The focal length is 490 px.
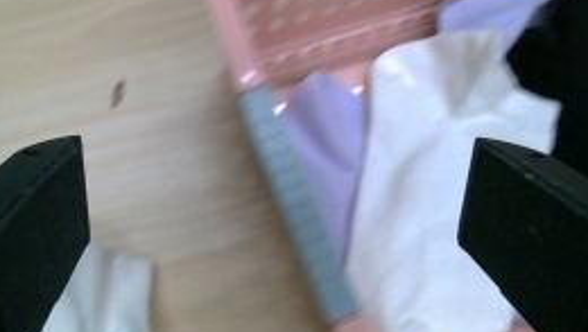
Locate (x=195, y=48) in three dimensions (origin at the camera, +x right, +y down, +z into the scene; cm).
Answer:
(-5.3, -6.3, 25.8)

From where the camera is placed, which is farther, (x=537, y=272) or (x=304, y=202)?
(x=304, y=202)

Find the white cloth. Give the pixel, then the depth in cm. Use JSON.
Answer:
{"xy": [430, 267], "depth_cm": 22.4}

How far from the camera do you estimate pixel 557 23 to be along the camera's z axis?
26.7 cm

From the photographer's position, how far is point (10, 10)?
248mm

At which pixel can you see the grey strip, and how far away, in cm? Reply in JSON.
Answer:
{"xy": [297, 199], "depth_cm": 15.3}

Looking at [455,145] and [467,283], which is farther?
[455,145]

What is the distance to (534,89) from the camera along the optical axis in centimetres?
25.0

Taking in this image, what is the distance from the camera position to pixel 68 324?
19.2 centimetres

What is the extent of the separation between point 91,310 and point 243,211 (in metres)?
0.081

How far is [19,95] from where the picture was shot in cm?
23.4

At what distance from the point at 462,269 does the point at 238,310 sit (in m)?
0.101

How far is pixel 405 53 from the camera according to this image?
0.262 meters

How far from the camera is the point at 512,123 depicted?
24.6 centimetres

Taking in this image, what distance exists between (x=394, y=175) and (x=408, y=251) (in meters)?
0.037

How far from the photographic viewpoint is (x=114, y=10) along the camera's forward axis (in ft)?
0.845

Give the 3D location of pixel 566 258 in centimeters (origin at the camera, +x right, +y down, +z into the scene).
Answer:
(4.2, 1.5, 8.1)

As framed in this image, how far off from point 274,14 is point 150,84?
73mm

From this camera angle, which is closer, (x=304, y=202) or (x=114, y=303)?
(x=304, y=202)
